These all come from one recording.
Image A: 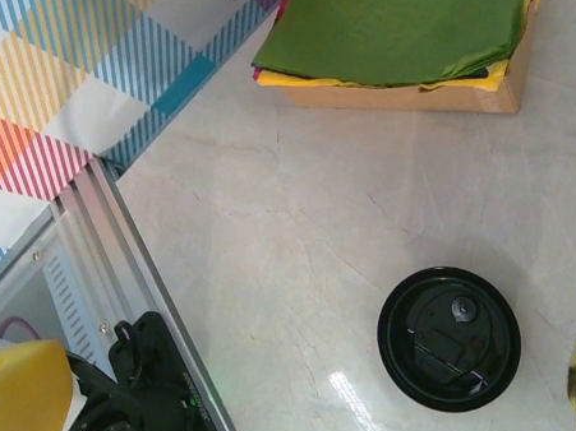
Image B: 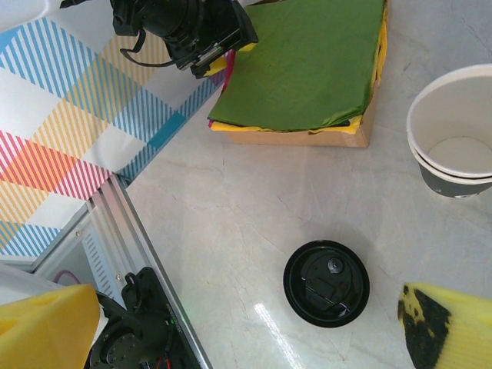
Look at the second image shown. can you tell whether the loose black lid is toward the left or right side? right
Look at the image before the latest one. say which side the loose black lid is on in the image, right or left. right
